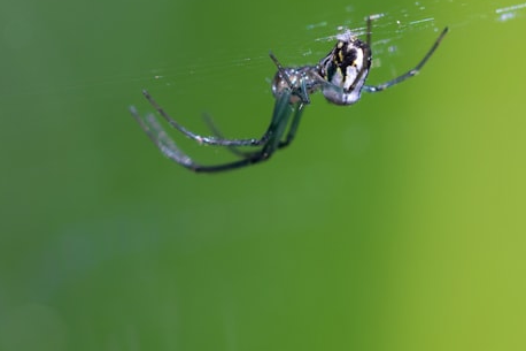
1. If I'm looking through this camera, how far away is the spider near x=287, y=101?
Close to 2.3 in.
